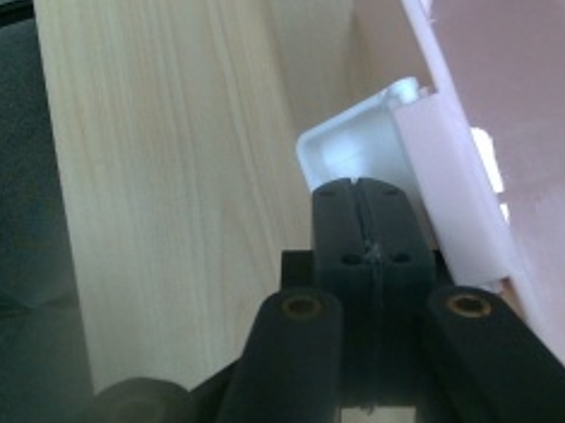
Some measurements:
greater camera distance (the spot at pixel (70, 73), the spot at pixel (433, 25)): the spot at pixel (70, 73)
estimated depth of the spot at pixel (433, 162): 0.09m
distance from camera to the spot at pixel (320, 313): 0.07m
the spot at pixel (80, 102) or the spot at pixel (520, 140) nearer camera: the spot at pixel (520, 140)
